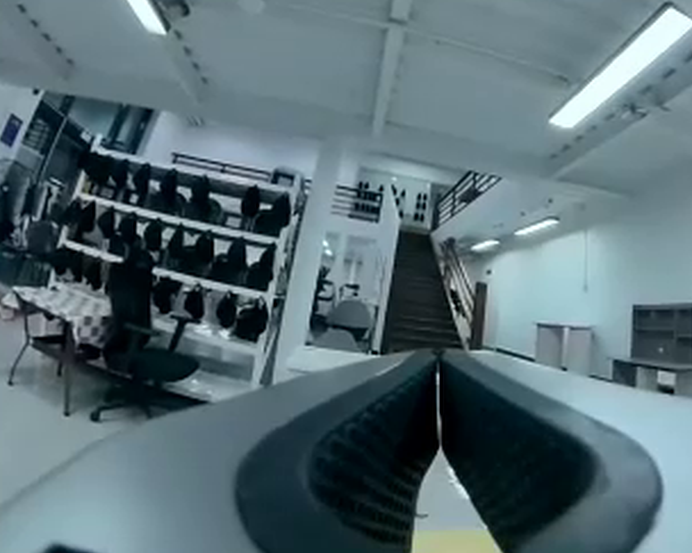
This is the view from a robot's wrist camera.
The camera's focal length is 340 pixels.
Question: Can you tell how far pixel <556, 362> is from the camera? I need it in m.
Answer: Somewhere near 4.268 metres.

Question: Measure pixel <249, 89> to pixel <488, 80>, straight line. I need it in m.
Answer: Around 2.361 metres.

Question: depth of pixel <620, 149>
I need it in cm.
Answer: 254.9 centimetres, roughly.

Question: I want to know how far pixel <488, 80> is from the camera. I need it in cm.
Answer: It's about 220.4 centimetres away.

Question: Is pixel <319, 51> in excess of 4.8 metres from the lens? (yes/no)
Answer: no

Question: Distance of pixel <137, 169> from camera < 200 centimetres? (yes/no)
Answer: no

